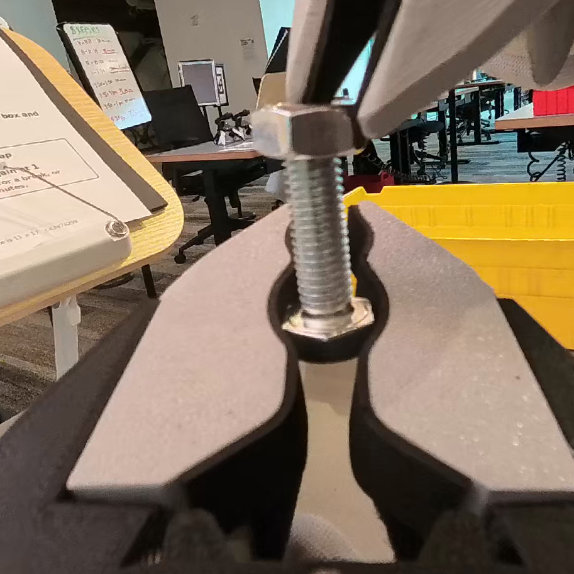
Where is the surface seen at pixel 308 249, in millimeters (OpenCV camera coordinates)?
(4, -7, 85)

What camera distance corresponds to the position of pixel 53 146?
0.341 metres

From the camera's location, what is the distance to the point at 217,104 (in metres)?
3.664

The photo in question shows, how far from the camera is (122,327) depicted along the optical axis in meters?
0.091

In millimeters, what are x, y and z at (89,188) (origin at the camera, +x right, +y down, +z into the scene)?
(-124, -64, 331)

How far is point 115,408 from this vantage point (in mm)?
77

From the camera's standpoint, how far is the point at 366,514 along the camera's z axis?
0.304m

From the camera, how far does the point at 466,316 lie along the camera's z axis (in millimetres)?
88

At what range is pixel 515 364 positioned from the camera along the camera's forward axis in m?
0.078

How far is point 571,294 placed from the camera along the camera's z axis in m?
0.390

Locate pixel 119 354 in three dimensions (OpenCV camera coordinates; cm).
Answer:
(-2.6, 1.1, 8.5)

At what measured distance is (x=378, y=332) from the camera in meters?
0.086
